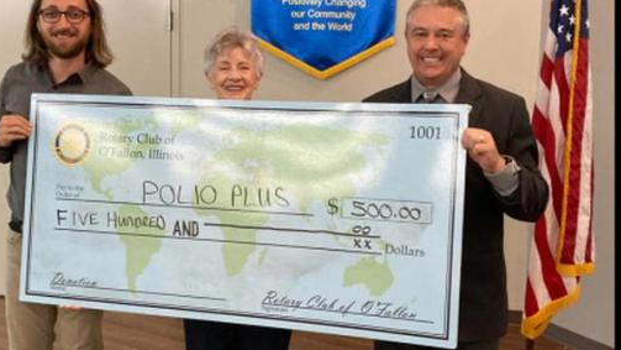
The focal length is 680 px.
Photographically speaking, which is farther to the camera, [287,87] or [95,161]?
[287,87]

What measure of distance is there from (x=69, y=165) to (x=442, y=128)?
1050 mm

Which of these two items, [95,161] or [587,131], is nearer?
[95,161]

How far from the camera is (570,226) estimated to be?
2.64 meters

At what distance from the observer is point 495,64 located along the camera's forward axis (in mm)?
4063

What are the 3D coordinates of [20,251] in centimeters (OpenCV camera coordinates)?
(-91, 24, 211)

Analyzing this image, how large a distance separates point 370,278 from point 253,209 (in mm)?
360

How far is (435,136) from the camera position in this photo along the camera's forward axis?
1699 millimetres

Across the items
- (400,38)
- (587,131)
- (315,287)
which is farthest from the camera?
(400,38)

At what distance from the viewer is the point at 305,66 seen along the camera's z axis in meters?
4.12

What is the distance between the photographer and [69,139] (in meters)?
1.93

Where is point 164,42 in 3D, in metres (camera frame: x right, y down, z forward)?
(-0.91, -0.83, 4.20)

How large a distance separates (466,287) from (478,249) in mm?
104

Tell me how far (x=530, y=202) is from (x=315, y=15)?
265cm

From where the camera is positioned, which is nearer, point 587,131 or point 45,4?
point 45,4

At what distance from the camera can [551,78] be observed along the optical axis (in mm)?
2682

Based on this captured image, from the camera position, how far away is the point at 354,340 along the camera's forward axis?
385 centimetres

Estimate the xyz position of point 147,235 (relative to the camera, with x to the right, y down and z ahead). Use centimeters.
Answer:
(-46, 17, 189)

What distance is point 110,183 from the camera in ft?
6.27

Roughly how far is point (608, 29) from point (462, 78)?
2272mm

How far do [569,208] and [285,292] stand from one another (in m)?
1.34

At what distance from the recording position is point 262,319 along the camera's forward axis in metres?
1.81

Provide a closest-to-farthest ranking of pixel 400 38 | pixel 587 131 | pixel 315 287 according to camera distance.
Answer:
pixel 315 287 → pixel 587 131 → pixel 400 38
